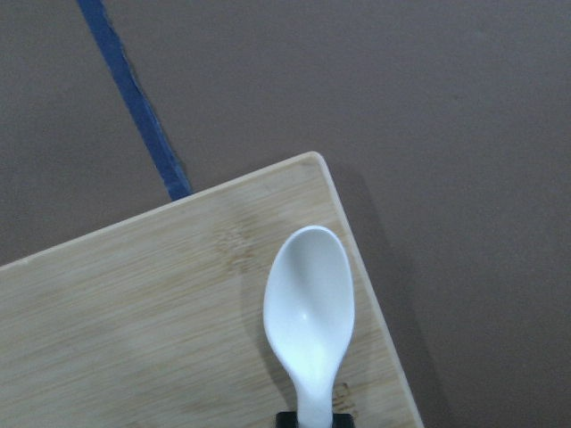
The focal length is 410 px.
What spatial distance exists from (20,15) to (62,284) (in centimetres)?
12.3

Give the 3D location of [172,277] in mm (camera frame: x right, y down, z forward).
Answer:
(-46, 25, 168)

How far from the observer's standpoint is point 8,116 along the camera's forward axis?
18.5 centimetres

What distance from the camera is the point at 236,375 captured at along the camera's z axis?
0.549 feet

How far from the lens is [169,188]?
18.1 centimetres

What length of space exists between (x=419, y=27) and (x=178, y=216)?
0.428 feet

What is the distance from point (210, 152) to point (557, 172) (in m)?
0.149

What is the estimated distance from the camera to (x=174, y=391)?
169 mm

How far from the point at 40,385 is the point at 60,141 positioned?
0.105 m

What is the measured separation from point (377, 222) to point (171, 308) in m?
0.093

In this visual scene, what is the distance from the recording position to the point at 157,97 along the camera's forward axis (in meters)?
0.182

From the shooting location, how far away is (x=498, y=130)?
0.177m

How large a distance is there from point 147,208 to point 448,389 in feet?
0.494

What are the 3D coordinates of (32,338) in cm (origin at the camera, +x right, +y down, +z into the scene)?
(-10.5, 5.1, 17.1)

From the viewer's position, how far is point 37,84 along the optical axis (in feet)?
0.606

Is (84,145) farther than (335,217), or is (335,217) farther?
(84,145)

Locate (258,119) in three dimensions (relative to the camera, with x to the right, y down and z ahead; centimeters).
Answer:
(-1.2, -4.2, 18.0)

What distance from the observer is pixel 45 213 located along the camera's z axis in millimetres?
185

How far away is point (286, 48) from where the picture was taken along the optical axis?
181 millimetres
